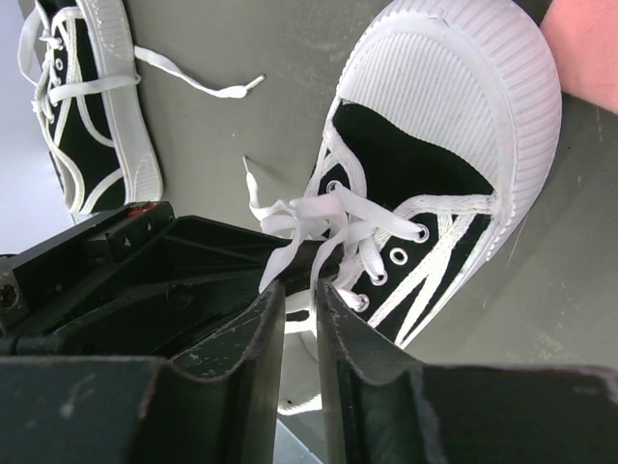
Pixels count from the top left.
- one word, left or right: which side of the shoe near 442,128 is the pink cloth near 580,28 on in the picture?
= right
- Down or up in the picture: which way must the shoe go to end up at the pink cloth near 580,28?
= up
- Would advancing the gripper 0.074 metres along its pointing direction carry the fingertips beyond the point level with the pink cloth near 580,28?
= yes
